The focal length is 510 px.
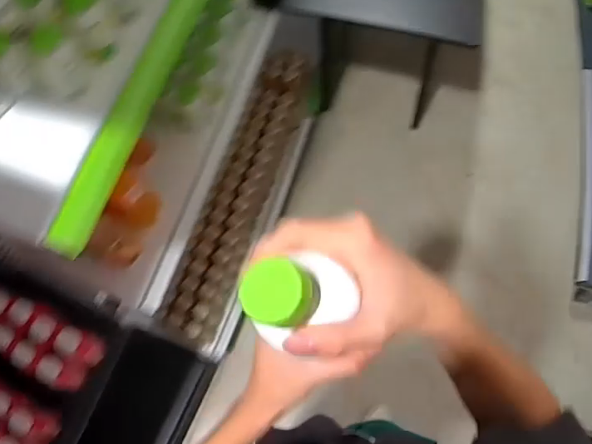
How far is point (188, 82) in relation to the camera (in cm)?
103.6

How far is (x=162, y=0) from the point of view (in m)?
0.739

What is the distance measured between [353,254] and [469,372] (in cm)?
15.6

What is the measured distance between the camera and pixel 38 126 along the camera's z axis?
949mm

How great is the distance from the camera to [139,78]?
708 millimetres

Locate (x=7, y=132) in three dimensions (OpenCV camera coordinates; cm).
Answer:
(-59.3, -17.9, 92.9)

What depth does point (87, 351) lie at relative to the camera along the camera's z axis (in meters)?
0.852

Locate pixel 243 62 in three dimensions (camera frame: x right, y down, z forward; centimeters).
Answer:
(-11.7, -37.6, 117.1)

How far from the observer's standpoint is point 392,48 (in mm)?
1884

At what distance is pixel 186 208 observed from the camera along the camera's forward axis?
104.9cm

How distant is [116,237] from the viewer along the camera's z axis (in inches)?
34.99

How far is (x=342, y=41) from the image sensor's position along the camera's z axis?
6.212ft

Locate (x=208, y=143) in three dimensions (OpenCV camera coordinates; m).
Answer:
(-0.188, -0.170, 1.088)
